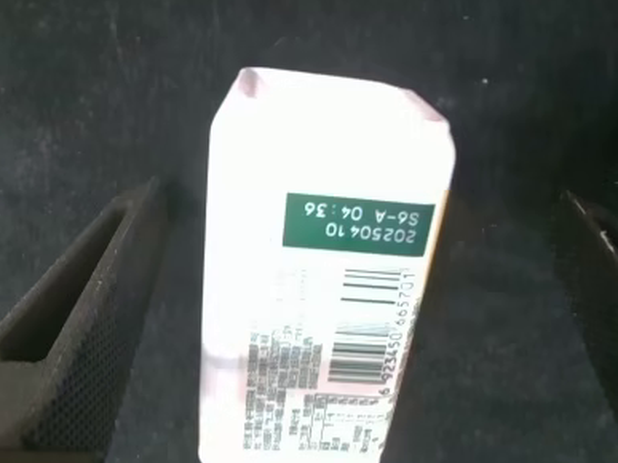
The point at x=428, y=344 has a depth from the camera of 14 centimeters.
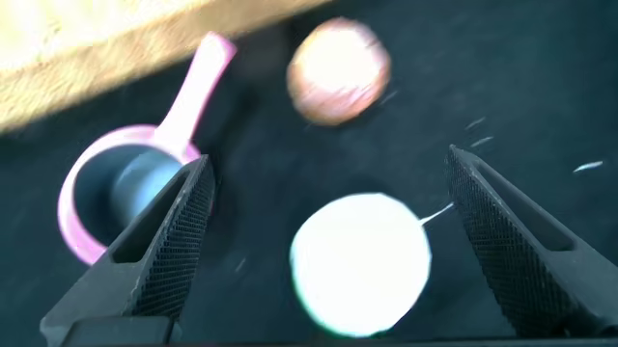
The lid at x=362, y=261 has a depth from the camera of 24 centimeters.
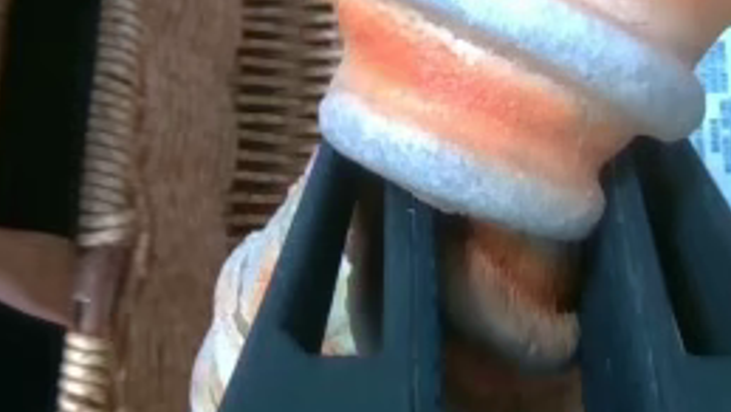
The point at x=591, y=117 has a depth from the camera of 9 centimeters.
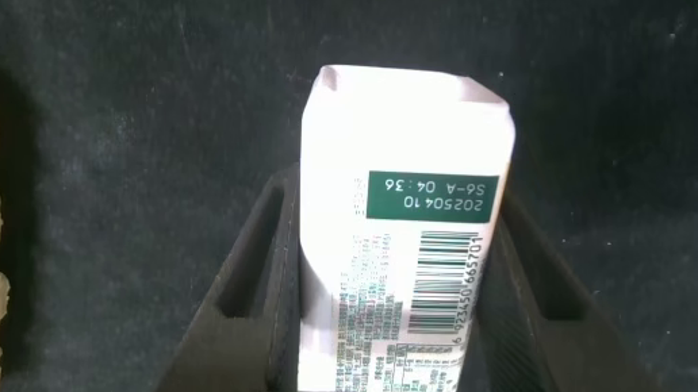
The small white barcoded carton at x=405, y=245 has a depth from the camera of 10 centimeters.
